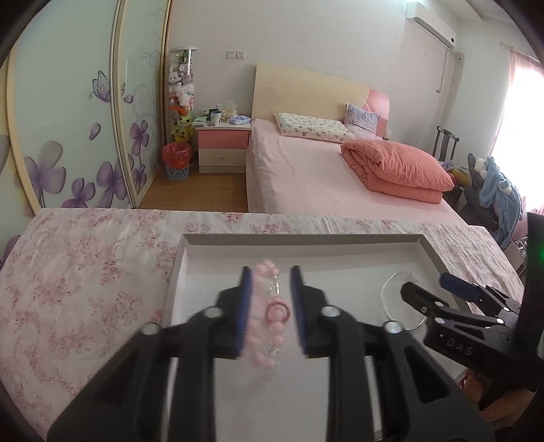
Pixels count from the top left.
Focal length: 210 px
So how far away from us is pixel (258, 159) in this picture? 1224 mm
So how far away from us is pixel (448, 230) in this picture? 341 mm
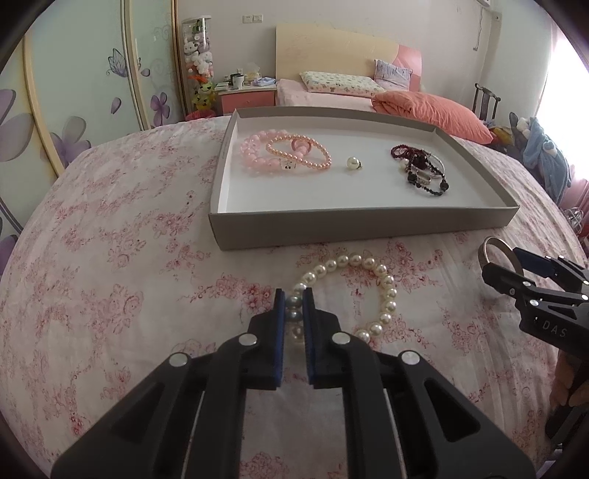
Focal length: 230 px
So how far away from us is pixel (263, 332) in this picture? 79 mm
So how far away from us is pixel (131, 79) in this picture? 807 mm
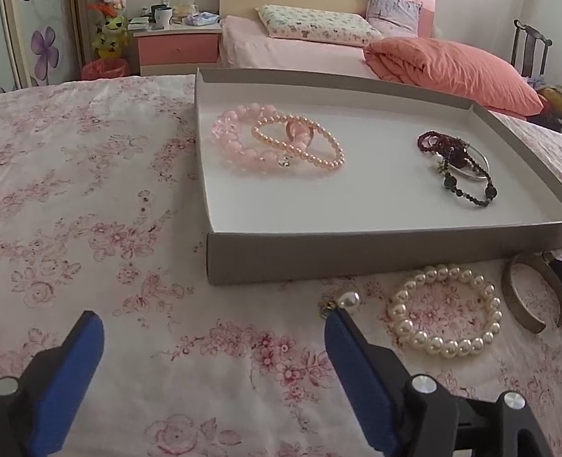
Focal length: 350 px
So how far away from us is pixel (54, 38) in this picture? 1307 mm
So how far away from us is pixel (89, 149) in this picture? 228 mm
